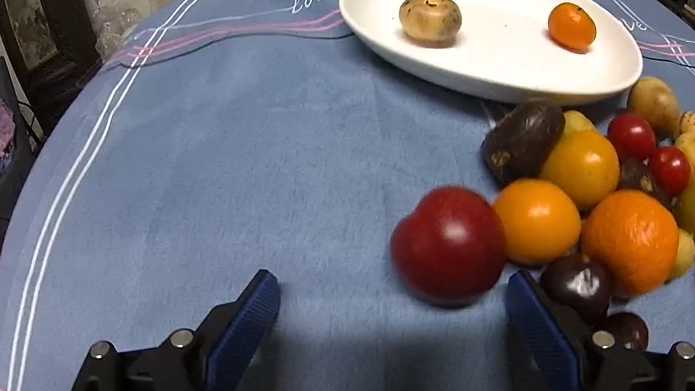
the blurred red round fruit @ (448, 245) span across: 3.9 centimetres
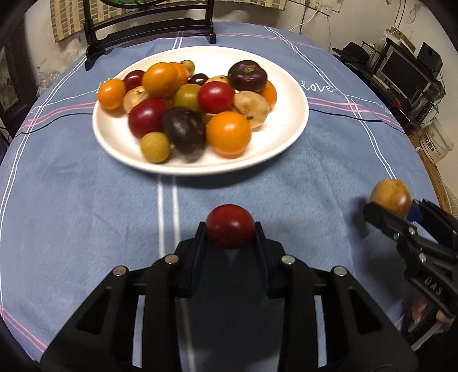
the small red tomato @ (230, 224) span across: 3.2 centimetres
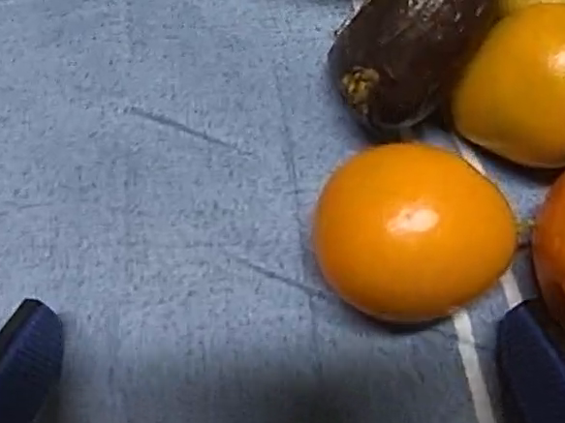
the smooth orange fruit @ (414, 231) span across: 3.6 centimetres
